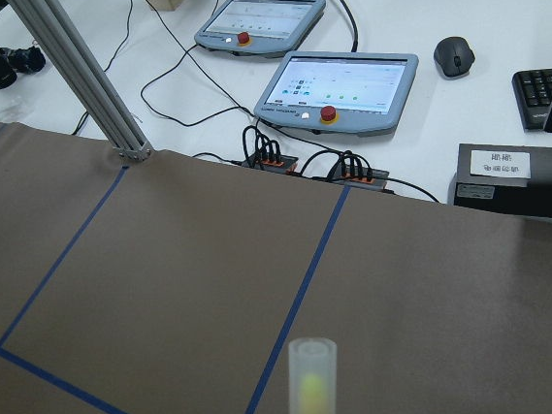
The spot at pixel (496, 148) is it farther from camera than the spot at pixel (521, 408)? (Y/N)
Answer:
Y
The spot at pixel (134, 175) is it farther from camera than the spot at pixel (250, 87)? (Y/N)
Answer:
N
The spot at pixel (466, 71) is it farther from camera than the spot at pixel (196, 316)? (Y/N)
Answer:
Y
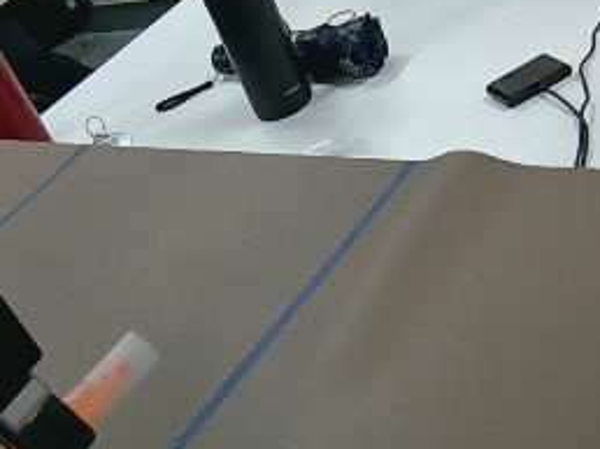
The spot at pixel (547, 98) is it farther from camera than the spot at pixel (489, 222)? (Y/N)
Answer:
Y
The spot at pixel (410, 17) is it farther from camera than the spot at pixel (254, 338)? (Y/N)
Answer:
Y
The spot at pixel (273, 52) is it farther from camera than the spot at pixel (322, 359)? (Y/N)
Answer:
Y
